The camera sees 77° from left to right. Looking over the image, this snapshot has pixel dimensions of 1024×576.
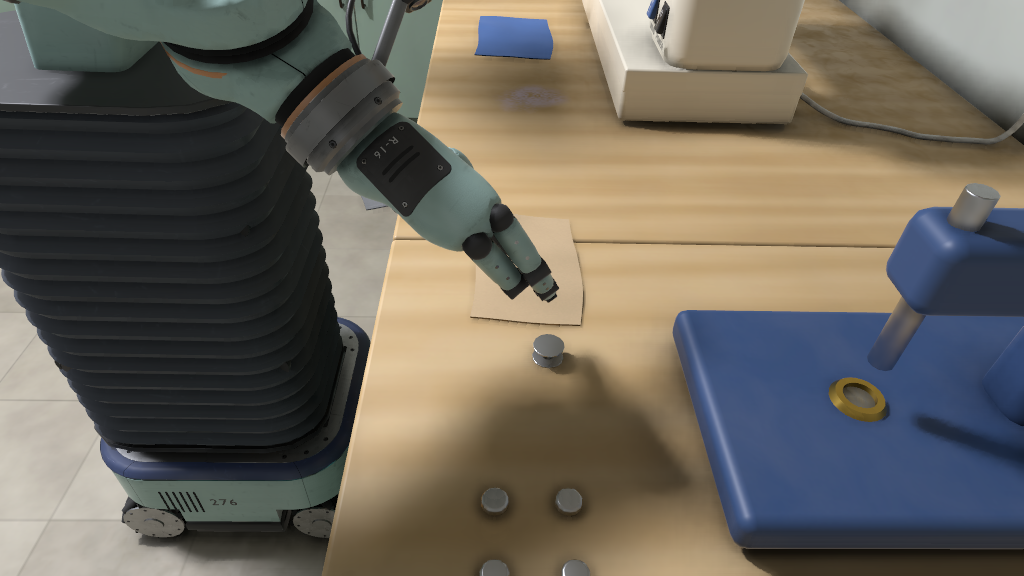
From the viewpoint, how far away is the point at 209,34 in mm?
281

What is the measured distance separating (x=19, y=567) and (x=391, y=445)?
1271 mm

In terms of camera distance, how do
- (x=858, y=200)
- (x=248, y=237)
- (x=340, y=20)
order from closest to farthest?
(x=858, y=200)
(x=248, y=237)
(x=340, y=20)

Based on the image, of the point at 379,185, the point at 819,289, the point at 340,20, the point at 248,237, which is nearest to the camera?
the point at 379,185

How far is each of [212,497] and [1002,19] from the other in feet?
4.423

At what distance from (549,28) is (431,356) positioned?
0.648 metres

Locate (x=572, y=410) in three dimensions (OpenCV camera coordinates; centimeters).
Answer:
(3.8, 7.6, 39.6)

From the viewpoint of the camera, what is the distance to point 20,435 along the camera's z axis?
4.672 ft

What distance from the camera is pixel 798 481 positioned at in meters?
0.329

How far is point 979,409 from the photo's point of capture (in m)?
0.369

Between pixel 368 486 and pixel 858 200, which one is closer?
pixel 368 486

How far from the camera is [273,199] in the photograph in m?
0.870

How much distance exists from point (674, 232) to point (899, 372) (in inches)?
8.18

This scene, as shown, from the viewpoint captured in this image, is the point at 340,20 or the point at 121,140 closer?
the point at 121,140

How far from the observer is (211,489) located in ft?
3.682

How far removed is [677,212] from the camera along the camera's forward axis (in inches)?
22.30

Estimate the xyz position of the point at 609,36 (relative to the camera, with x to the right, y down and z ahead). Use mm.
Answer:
(114, -293, 745)

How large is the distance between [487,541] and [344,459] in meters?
0.904

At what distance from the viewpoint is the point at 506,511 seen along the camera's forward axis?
0.343 m

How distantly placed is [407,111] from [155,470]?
1.710 meters

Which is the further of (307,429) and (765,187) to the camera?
(307,429)

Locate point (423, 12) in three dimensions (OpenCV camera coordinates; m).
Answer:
(-0.309, -0.961, 2.230)

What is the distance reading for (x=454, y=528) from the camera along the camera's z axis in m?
0.335
